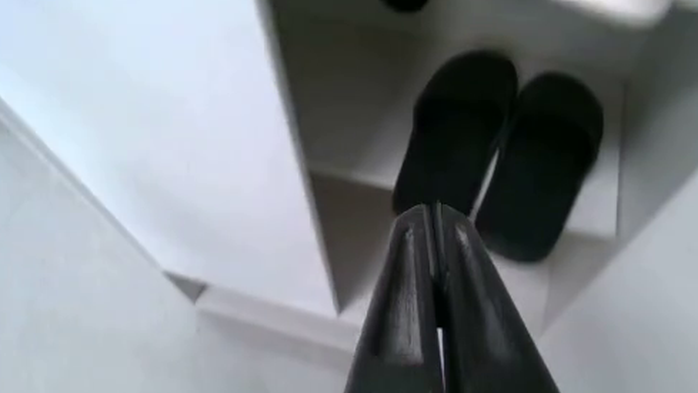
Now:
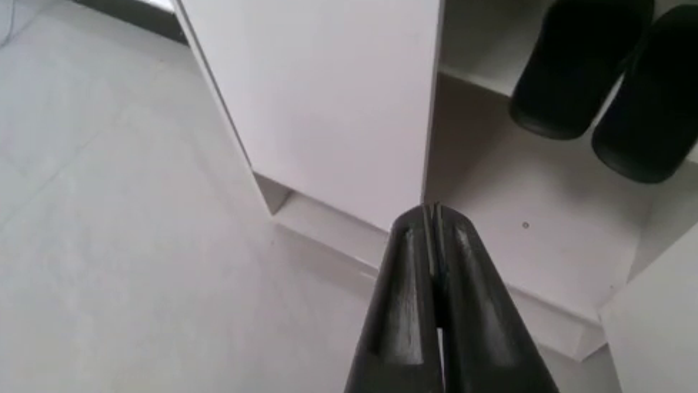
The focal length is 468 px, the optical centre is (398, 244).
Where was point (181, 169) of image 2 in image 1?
[91, 266]
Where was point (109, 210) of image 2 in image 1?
[15, 324]
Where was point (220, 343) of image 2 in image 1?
out of view
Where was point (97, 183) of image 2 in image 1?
out of view
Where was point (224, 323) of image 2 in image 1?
out of view
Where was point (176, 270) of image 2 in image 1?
[98, 378]
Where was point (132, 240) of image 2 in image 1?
[45, 354]
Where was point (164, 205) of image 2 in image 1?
[77, 308]
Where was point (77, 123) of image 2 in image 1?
out of view
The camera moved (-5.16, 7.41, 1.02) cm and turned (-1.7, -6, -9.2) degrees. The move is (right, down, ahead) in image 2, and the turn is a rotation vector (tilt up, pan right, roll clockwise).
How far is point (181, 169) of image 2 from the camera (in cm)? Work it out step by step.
In image 1: (91, 266)
Lens distortion: small
Without the rotation = (91, 266) rotated by (1.7, 6, 9.2) degrees = (158, 209)
Parallax in y = 209 - 169 = 40 px
Pixels from centre = 209 - 244 = -35 px
Depth = (focal length · move down - pixels from centre · move ahead) / parallax = (468 · 7.41 - (-35) · 1.02) / 40 = (3467.88 - (-35.7)) / 40 = 3503.58 / 40 = 87.6 cm
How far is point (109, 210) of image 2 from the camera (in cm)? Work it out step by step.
In image 1: (15, 324)
Lens distortion: small
Without the rotation = (15, 324) rotated by (1.7, 6, 9.2) degrees = (85, 251)
Parallax in y = 251 - 210 = 41 px
Pixels from centre = 251 - 244 = 7 px
Depth = (focal length · move down - pixels from centre · move ahead) / parallax = (468 · 7.41 - 7 · 1.02) / 41 = (3467.88 - 7.14) / 41 = 3460.74 / 41 = 84.4 cm
